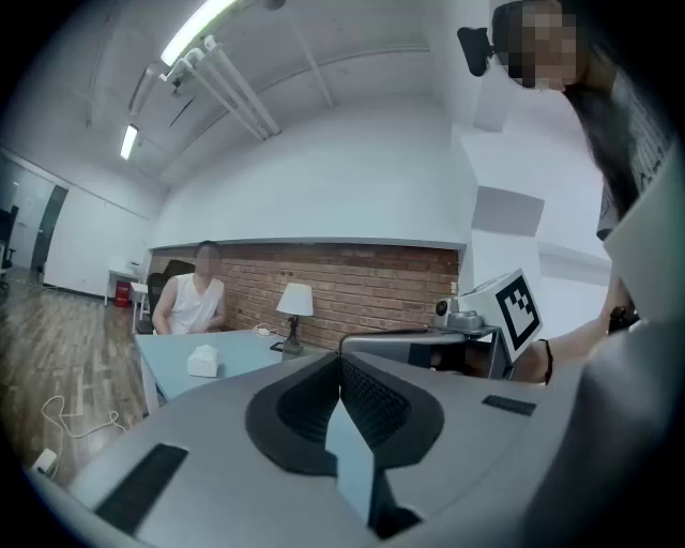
### What's the distance to the packet located at [203, 362] from the camera position? Answer in a sentence.
The range from the camera to the packet located at [203, 362] is 36.5 cm.

### Distance of pixel [428, 139] from the lens? Answer in a sentence.
Pixel [428, 139] has a depth from the camera of 87.7 cm.

### hey which is further back, pixel [366, 380] or pixel [304, 231]
Answer in a sentence.
Between pixel [304, 231] and pixel [366, 380], the one that lies farther from the camera is pixel [304, 231].

### Tell me whether pixel [382, 411] is closer to the camera than pixel [405, 305]. (Y/N)
Y

### Not the pixel distance, the real one: how far is the packet located at [203, 362] from pixel [366, 380]? Answer in a sentence.
The packet located at [203, 362] and pixel [366, 380] sit about 55.5 cm from each other.

### Measure how far pixel [428, 139] and pixel [457, 176] are from each other. Answer in a sentence.
The 3D distance between pixel [428, 139] and pixel [457, 176] comes to 41.4 cm.

### If you measured straight from pixel [333, 177] to pixel [382, 411] with a ruler, what would you get? Answer in a sentence.
The distance separating pixel [333, 177] and pixel [382, 411] is roughly 122.9 cm.

